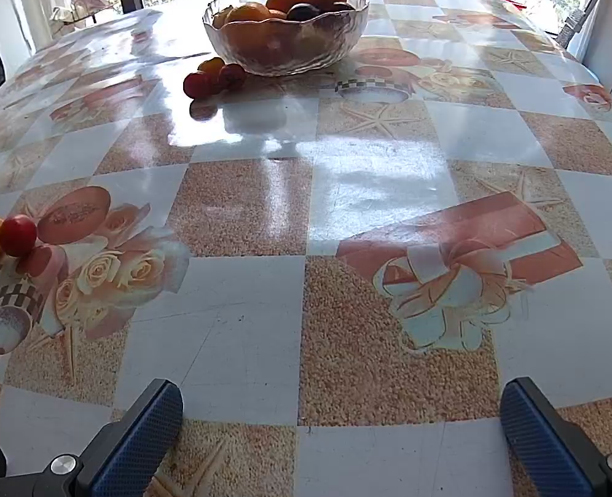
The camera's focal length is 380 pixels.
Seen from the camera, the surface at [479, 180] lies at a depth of 16.9 cm.
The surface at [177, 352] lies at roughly 12.5 cm from the camera.
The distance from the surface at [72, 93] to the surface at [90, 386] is 31.6 cm.
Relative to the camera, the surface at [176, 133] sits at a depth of 21.7 cm.
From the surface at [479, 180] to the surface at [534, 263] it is 5.3 cm.
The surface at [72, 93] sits 30.1 cm from the camera.
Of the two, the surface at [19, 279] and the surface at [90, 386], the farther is the surface at [19, 279].
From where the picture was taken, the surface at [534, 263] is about 13.5 cm away.
